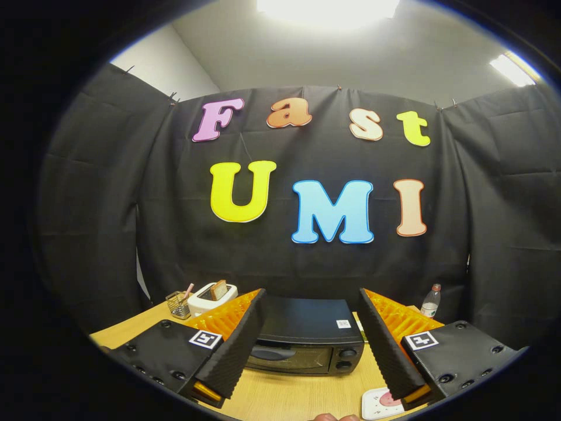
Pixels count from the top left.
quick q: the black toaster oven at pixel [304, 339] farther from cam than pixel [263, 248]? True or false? False.
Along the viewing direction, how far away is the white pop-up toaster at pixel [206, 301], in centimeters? Looks like 46.9 cm.
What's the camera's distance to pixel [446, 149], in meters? About 0.670 m from the camera.
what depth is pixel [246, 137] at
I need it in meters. Somewhere near 0.852 m.
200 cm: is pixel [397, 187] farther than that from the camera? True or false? False.
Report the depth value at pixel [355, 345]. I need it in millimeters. I'd estimate 247 mm.
